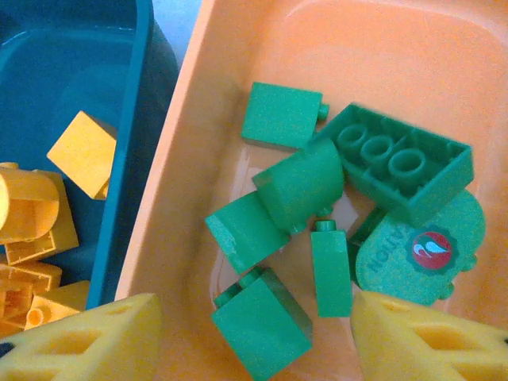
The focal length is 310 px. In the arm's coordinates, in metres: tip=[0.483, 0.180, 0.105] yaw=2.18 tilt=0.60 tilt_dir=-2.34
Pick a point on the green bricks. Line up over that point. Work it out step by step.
Green bricks: at (302, 186)
Spot straight below the gripper: (270, 281)
Offset right in the image ~ 0.016 m
Offset up in the image ~ 0.042 m
Image right, in the arm's axes = (cos(yaw), sin(yaw)) = (cos(2.18), sin(2.18)) = (-0.572, 0.820)
Image up, in the arm's axes = (-sin(yaw), cos(yaw)) = (-0.820, -0.572)
Move = offset right * image right + offset up * image up = 0.016 * (-0.572, 0.820) + 0.042 * (-0.820, -0.572) = (-0.044, -0.011) m
Goal = tip + move = (0.483, 0.180) + (-0.044, -0.011) = (0.439, 0.169) m
Length of the move = sqrt((-0.044)**2 + (-0.011)**2) = 0.045 m
Lined up before the move (within 0.02 m)? 0.045 >= 0.02, so no
